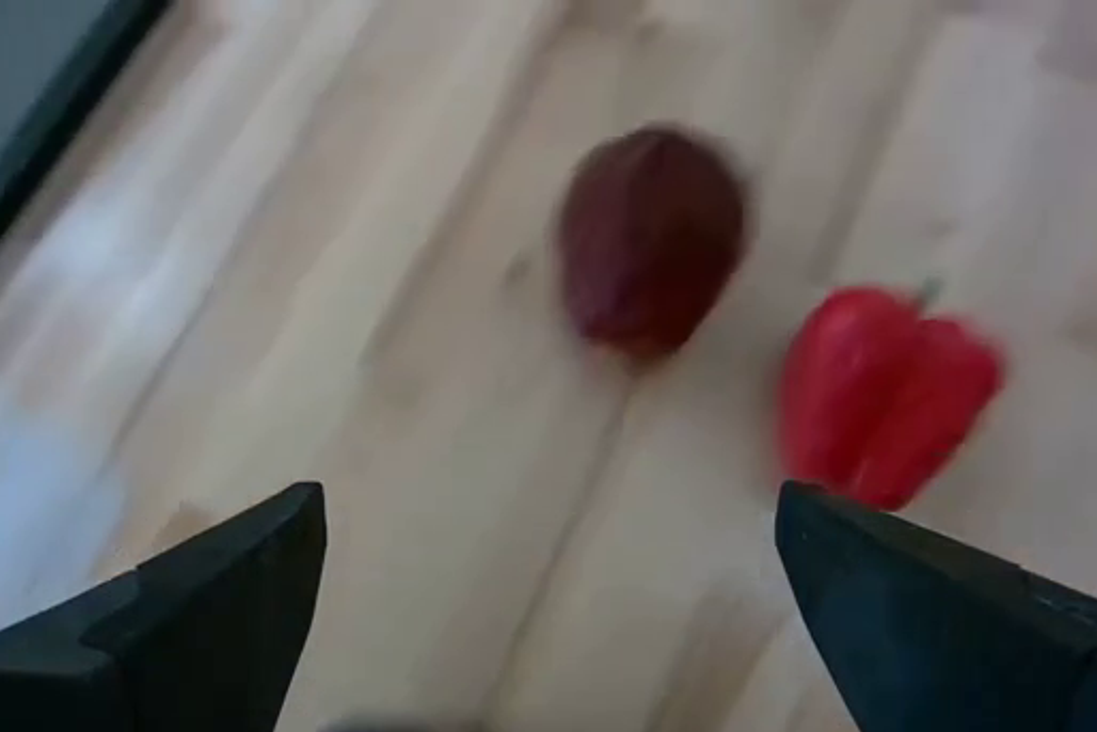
**open gripper how much for the maroon pepper @ (652, 237)? Roughly is fine. Answer in a sentence.**
The physical width of the maroon pepper @ (652, 237) comes out to 69 mm.

**What's the depth to the red pepper @ (891, 395)? Roughly is fine. Answer in a sentence.**
From the viewpoint of this photo, the red pepper @ (891, 395) is 223 mm away.

**How far off is the maroon pepper @ (652, 237) from whoever took this picture? Roughly is fine. Answer in a sentence.**
From where the picture was taken, the maroon pepper @ (652, 237) is about 243 mm away.

**I'm wondering how far the maroon pepper @ (652, 237) is from the red pepper @ (891, 395). Roughly is fine. Answer in a sentence.**
The distance separating the red pepper @ (891, 395) and the maroon pepper @ (652, 237) is roughly 94 mm.

